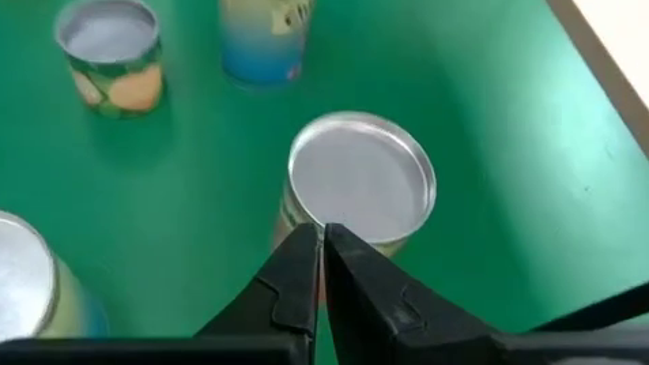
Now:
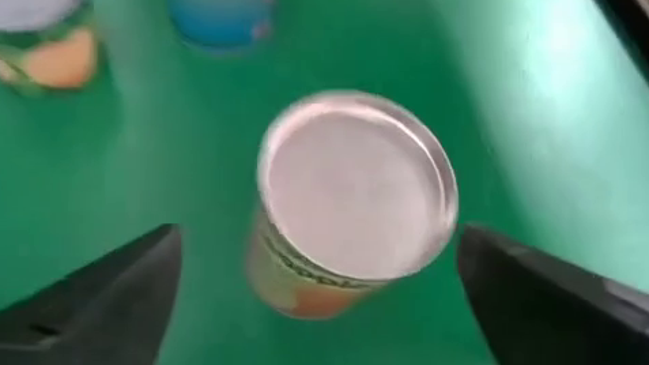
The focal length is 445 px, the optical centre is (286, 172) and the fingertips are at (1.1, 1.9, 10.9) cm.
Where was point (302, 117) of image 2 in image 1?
[322, 129]
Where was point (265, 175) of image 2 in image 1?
[293, 165]
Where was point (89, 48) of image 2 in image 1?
[158, 80]
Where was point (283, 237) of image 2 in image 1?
[304, 211]
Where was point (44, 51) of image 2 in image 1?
[125, 80]
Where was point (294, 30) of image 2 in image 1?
[320, 73]
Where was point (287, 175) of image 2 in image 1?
[309, 167]
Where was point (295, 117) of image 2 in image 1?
[316, 129]
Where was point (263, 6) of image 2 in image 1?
[296, 52]
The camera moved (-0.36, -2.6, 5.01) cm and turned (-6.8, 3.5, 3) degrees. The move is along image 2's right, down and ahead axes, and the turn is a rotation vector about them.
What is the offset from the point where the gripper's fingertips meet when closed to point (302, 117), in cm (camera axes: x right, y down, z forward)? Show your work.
Same point in image 1: (322, 129)
Lens distortion: small
Corrected for the turn = (322, 129) rotated by (6.8, -3.5, -3) degrees = (291, 74)
Disparity in y = 74 - 117 = -43 px
Pixels from centre = 74 - 172 = -98 px
Depth = (focal length * move down - pixels from centre * move ahead) / disparity = (445 * (-2.6) - (-98) * 5.01) / (-43) = (-1157 - (-490.98)) / (-43) = -666.02 / (-43) = 15.5 cm
Right of the camera = (x - centre x) * depth / focal length = (302 - 286) * 15.5 / 445 = 0.6 cm
Down from the camera = (y - centre y) * depth / focal length = (117 - 172) * 15.5 / 445 = -1.9 cm
From the fingertips = (right, down, depth) - fingertips = (0.6, -1.9, 15.5) - (1.1, 1.9, 10.9) = (-0.5, -3.8, 4.6) cm
Between the fingers? no
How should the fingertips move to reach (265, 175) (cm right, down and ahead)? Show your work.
Same point in image 1: (293, 165)
Lens distortion: small
Corrected for the turn = (293, 165) rotated by (6.8, -3.5, -3) degrees = (264, 112)
Disparity in y = 112 - 175 = -63 px
Pixels from centre = 112 - 172 = -60 px
Depth = (focal length * move down - pixels from centre * move ahead) / disparity = (445 * (-2.6) - (-60) * 5.01) / (-63) = (-1157 - (-300.6)) / (-63) = -856.4 / (-63) = 13.6 cm
Right of the camera = (x - centre x) * depth / focal length = (265 - 286) * 13.6 / 445 = -0.6 cm
Down from the camera = (y - centre y) * depth / focal length = (175 - 172) * 13.6 / 445 = 0.1 cm
From the fingertips = (right, down, depth) - fingertips = (-0.6, 0.1, 13.6) - (1.1, 1.9, 10.9) = (-1.7, -1.8, 2.7) cm
Between the fingers? no
